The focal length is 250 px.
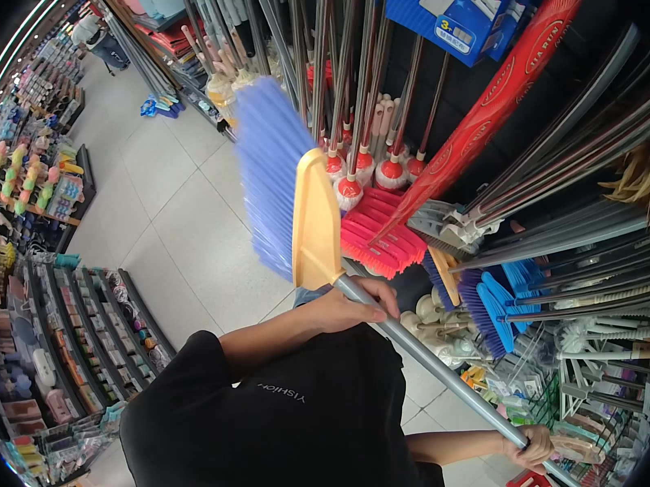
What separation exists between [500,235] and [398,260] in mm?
384

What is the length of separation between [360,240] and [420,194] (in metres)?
0.45

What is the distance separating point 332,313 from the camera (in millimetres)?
296

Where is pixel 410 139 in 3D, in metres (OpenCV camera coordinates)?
(0.308, -0.376, 0.809)

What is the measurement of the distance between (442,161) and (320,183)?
0.753 feet

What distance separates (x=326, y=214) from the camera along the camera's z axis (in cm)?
23.5

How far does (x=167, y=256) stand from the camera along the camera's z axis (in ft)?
5.42

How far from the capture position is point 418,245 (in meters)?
0.86

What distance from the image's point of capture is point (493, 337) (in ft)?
2.03

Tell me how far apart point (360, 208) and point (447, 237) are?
1.074 feet

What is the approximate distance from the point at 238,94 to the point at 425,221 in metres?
0.69

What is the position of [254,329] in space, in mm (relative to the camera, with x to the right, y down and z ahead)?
(-108, 131, 354)

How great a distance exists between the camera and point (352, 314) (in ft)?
0.92

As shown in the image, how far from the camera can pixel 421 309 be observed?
115.2 cm

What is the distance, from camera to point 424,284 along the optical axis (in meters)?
1.26

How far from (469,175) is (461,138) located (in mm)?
714

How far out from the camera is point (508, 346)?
0.54 metres

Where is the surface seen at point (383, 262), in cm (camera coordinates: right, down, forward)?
(20.5, 6.8, 85.9)
